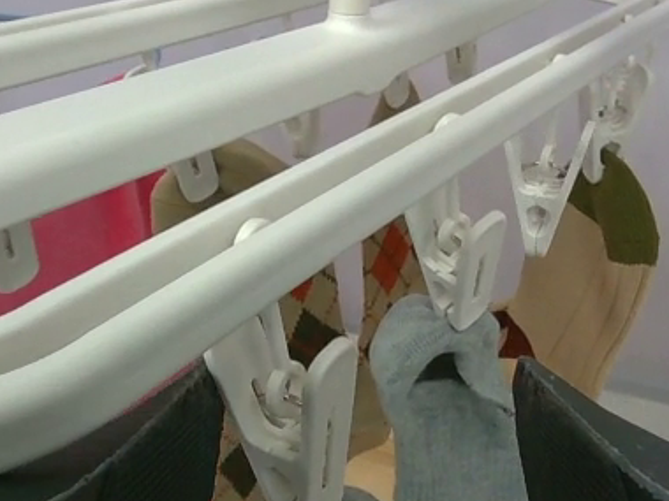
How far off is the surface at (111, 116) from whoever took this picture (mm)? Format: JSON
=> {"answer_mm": 156}
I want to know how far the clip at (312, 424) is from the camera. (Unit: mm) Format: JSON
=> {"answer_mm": 142}
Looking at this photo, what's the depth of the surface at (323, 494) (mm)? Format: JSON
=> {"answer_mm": 155}
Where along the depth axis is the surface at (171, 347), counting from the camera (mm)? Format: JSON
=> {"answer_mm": 97}
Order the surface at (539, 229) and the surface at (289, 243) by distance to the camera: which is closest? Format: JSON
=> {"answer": "surface at (289, 243)"}
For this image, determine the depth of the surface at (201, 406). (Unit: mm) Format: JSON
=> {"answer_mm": 129}
